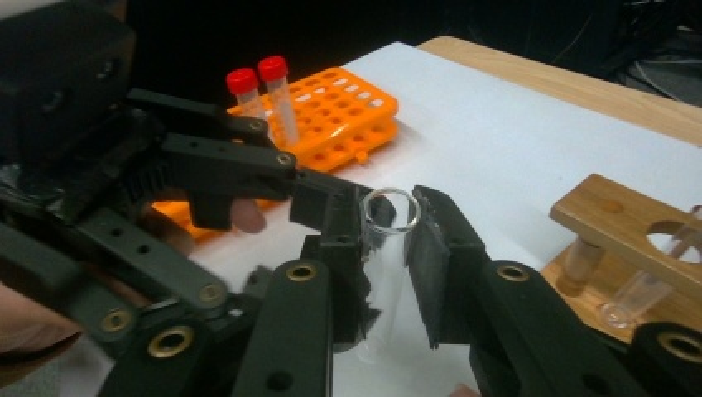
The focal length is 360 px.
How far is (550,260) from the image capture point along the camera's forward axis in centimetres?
24.7

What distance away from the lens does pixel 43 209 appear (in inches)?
3.96

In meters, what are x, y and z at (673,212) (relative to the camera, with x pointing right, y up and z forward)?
(0.142, -0.006, 0.157)

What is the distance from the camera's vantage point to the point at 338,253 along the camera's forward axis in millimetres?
74

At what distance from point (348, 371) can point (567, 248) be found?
0.162 metres

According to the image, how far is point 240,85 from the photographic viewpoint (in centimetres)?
25.8

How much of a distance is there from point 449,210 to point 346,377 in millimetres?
168

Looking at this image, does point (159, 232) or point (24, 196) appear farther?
point (159, 232)

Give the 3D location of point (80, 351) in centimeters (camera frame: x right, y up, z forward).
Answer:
(-19.2, -10.9, 25.4)

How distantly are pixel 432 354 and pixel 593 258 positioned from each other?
0.337ft

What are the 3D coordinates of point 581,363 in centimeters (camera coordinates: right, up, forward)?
(3.0, -2.1, 4.6)

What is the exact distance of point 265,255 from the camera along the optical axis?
292 millimetres

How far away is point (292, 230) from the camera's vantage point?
0.307m

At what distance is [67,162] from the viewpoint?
11.4 cm

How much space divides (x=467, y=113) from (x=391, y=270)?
1.124 feet

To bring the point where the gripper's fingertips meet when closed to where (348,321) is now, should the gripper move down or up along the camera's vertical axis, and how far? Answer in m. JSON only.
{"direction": "down", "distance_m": 0.021}

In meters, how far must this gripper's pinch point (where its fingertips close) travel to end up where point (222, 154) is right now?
0.060

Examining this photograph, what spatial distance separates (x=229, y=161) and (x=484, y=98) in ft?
1.170

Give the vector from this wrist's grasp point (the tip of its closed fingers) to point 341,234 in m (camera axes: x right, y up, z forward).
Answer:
(-0.011, -0.001, -0.035)

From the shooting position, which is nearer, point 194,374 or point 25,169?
point 194,374

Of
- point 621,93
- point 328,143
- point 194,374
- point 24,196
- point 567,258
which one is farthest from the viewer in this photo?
point 621,93

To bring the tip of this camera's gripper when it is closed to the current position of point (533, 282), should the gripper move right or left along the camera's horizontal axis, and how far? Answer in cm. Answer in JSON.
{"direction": "right", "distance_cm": 2.4}

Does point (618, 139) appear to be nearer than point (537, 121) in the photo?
Yes

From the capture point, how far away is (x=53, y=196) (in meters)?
0.104

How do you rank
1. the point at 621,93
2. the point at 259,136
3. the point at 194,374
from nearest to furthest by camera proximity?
the point at 194,374 < the point at 259,136 < the point at 621,93

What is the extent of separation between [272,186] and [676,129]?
1.332 feet

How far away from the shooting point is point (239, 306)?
9.4 cm
